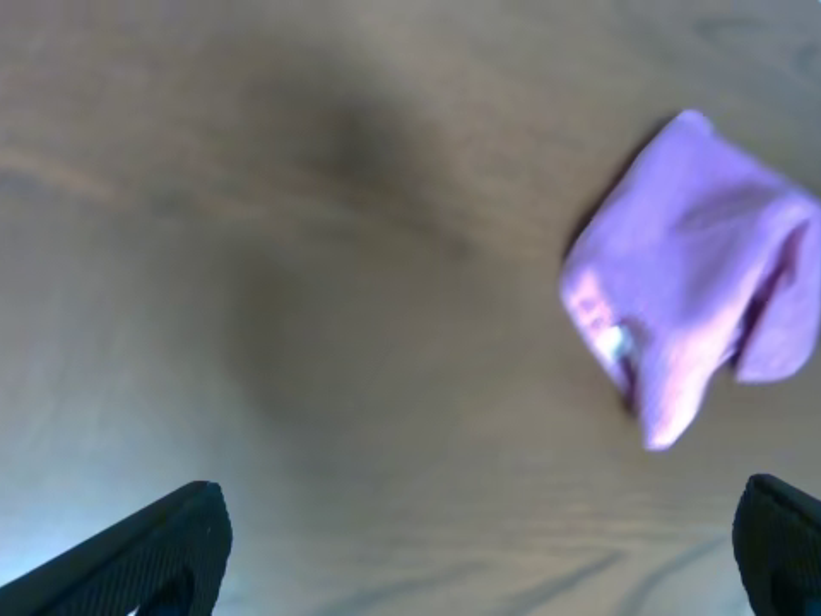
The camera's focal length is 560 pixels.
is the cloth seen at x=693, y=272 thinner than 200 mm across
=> Yes
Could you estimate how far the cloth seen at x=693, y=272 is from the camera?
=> 342 mm
